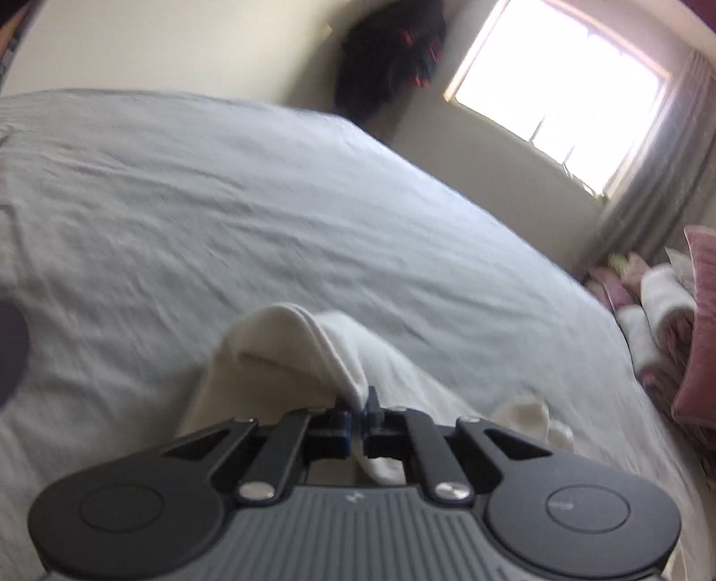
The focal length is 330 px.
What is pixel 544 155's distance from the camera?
1828 mm

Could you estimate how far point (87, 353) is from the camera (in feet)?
0.45

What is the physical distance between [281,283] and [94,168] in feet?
0.89

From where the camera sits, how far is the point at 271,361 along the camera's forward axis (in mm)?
149

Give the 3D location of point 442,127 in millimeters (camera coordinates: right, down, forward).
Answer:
(628, -1344, 2064)

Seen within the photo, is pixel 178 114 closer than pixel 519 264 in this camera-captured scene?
Yes

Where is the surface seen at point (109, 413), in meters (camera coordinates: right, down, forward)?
(-0.117, 0.047, 0.123)

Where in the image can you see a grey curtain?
(662, 179)

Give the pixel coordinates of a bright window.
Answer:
(560, 85)

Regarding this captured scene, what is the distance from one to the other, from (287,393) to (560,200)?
7.756 feet

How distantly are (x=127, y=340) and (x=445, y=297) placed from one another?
1.092ft

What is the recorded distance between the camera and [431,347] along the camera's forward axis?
0.955 ft

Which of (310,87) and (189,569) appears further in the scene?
(310,87)

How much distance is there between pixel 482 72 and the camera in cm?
184.6

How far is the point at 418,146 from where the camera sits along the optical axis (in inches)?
86.54

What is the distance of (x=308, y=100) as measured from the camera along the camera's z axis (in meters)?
1.90

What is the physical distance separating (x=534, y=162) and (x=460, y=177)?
1.814ft

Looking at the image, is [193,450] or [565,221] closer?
[193,450]

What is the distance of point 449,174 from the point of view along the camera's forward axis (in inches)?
85.37
